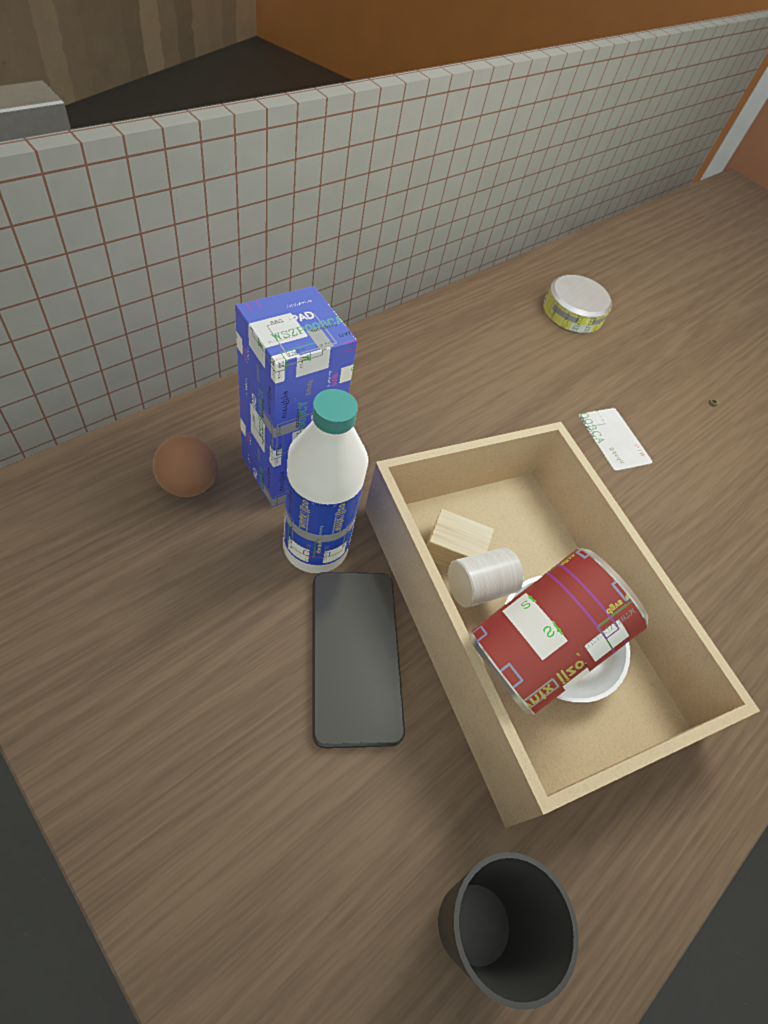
<question>Now find how far the ball at column 185, row 466 is from the block at column 457, row 538. Report lengths in cm. No need to be exact.</question>
<answer>25 cm</answer>
<question>Please tell me the depth of the phone at column 355, row 662 as seen from the camera. Report lengths in cm. No need to be exact.</question>
<answer>50 cm</answer>
<question>distance camera the spot at column 571, row 544
Report lengths in cm. No need to be exact.</question>
<answer>61 cm</answer>
<question>Based on this photo, what's the distance between the can at column 559, row 629 and the phone at column 355, row 662 (cm)? No need to be exact.</question>
<answer>17 cm</answer>
<question>What depth does the camera see the ball at column 185, row 466 at (cm)? No need to be exact.</question>
<answer>52 cm</answer>
<question>Say the depth of the block at column 457, row 538. Report lengths in cm. No need to be exact.</question>
<answer>55 cm</answer>
<question>Say the depth of the can at column 559, row 629. Report lengths in cm. No need to be exact.</question>
<answer>41 cm</answer>
<question>Work out how far the spot at column 202, row 81 is from the spot at column 275, row 486. Report lengths in cm. No need to be exact.</question>
<answer>324 cm</answer>
